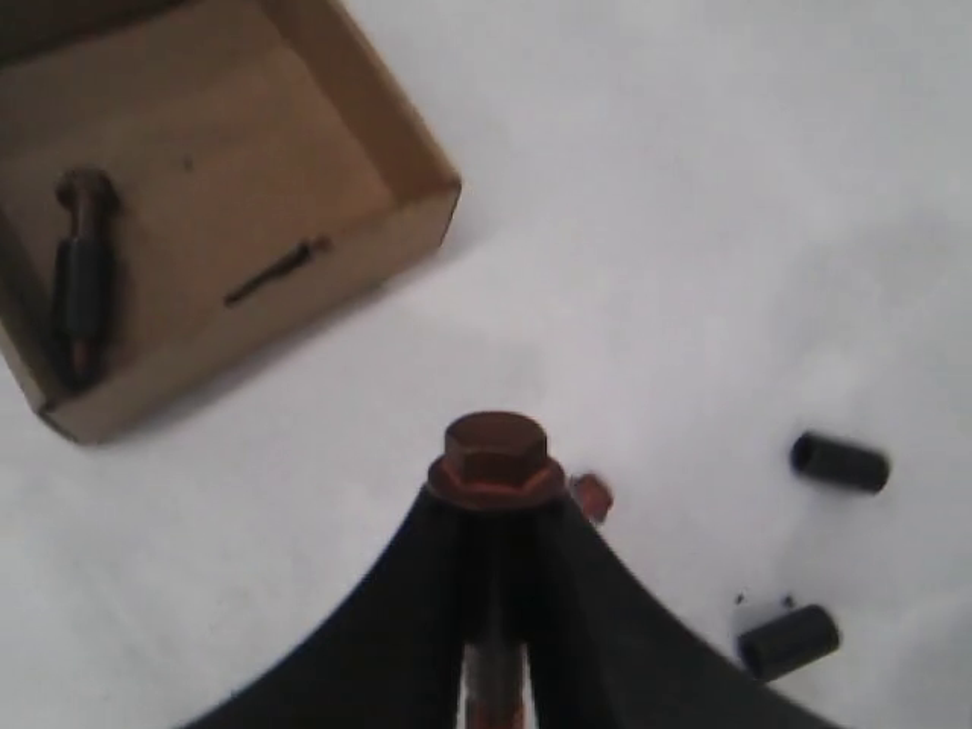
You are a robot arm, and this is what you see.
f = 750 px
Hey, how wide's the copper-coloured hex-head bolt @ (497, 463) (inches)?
around 0.7 in
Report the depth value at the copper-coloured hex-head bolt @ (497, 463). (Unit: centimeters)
around 10.4 cm
